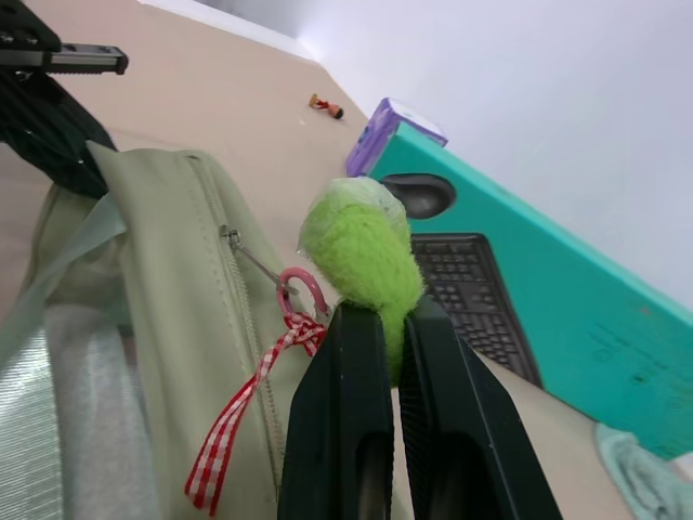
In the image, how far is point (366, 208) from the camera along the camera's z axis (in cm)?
8.7

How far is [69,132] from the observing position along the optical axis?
196 millimetres

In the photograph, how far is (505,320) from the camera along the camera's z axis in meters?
0.427

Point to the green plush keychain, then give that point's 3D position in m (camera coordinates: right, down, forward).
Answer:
(364, 267), at (0.004, 0.001, 0.081)

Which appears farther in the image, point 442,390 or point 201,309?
point 201,309

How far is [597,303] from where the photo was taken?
38.1 centimetres

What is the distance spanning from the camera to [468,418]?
0.205 ft

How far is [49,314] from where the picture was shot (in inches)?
7.84

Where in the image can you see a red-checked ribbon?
(225, 429)

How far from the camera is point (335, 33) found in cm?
85.3

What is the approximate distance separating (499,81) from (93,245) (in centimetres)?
65.2

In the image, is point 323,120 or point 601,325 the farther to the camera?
point 323,120

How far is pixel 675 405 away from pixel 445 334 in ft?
1.615

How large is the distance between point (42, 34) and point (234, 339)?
0.180 m

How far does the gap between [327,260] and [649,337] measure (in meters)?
0.421

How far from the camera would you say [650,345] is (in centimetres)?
39.1

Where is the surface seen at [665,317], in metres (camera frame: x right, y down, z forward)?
(0.285, 0.051, 0.371)

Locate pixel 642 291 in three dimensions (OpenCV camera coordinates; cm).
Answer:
(26.1, 2.8, 36.7)
